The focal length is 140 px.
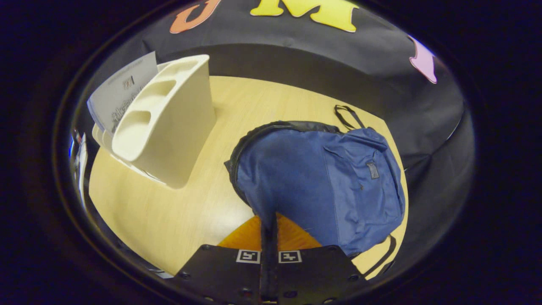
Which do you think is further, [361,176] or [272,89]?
[272,89]

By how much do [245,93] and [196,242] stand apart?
52.6 centimetres

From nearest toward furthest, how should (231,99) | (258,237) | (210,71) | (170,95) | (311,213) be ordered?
(258,237), (170,95), (311,213), (231,99), (210,71)

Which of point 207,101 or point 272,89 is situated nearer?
point 207,101

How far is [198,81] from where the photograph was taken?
174 mm

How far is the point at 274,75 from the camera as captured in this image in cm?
46.0

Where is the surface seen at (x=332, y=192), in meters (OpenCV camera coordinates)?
(0.117, 0.055, 0.232)

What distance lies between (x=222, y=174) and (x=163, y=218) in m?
0.189

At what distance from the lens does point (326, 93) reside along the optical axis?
485 millimetres

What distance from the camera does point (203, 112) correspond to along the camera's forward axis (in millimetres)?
250

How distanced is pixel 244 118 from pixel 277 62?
0.310 meters

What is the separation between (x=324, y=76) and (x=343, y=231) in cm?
56.4

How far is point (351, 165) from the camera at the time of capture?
10.74 inches

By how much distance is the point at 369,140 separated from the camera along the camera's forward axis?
298 millimetres

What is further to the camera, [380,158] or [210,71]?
[210,71]

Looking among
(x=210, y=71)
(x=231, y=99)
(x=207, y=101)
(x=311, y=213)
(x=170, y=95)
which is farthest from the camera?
(x=210, y=71)

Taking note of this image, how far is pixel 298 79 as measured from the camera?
457 millimetres

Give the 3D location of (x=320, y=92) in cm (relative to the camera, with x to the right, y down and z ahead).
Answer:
(22.0, -35.3, 48.8)

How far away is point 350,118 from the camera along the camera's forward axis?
1.437 feet

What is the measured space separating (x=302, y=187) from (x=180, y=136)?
9.10 inches

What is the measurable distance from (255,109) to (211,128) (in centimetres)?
15.3

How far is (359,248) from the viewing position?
6.99 inches

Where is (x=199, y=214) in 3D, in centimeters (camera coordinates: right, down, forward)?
(-14.1, 11.2, 24.2)
